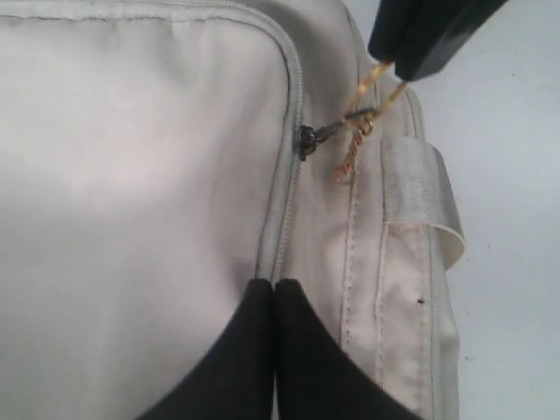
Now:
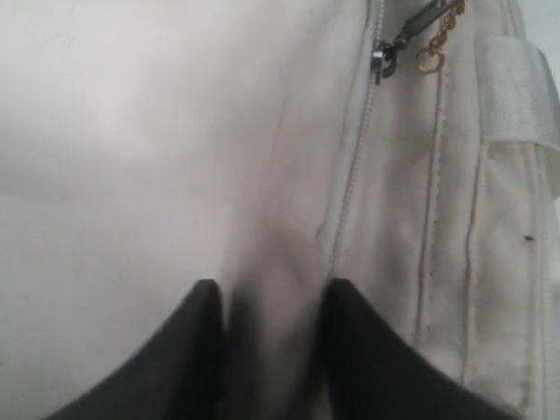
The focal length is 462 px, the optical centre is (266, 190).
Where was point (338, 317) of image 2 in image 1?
on the gripper
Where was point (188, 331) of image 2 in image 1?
on the gripper
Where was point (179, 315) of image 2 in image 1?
on the gripper
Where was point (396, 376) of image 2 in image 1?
on the gripper
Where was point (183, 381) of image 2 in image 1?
on the gripper
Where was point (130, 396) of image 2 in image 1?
on the gripper
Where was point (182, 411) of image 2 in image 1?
on the gripper
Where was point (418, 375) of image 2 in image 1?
on the gripper
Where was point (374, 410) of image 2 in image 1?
on the gripper
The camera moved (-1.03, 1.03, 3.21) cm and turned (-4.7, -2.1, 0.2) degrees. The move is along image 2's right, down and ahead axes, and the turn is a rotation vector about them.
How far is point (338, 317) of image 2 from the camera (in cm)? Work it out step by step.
Same point in image 1: it moves with the camera, so can't triangulate
Depth ~ 9.7 cm
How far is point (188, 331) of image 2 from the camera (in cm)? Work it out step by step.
Same point in image 1: it moves with the camera, so can't triangulate
Depth ~ 8.9 cm
